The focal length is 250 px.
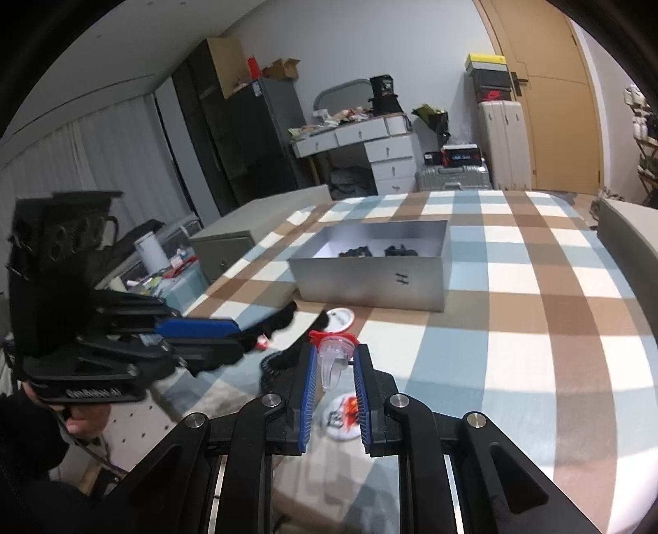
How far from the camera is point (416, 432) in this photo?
2.47 inches

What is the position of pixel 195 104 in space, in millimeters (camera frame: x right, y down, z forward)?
(-1551, -2011, 1951)

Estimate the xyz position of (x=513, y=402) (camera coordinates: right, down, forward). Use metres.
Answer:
(0.131, 0.087, 0.139)

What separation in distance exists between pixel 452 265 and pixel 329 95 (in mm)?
2263

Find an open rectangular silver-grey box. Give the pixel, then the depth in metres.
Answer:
(369,284), 0.267 metres

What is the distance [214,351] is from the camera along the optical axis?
0.134 m

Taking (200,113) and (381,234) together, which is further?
(200,113)

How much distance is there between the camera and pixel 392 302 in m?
0.268

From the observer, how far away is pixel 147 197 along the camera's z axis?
2.522 meters

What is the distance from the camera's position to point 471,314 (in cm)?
22.8

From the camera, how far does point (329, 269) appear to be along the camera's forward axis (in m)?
0.282

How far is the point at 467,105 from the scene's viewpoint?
1441mm

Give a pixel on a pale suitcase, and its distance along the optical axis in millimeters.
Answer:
(503, 144), 1151 millimeters

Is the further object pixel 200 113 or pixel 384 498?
pixel 200 113

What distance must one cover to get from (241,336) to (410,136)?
5.969ft

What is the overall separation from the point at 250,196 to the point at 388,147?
1.550 meters

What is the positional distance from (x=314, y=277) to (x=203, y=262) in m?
0.717

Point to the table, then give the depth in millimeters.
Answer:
(534, 329), 182 millimeters

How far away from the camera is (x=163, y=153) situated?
8.198 ft

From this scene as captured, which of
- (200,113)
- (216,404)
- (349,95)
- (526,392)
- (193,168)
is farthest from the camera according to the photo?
(193,168)
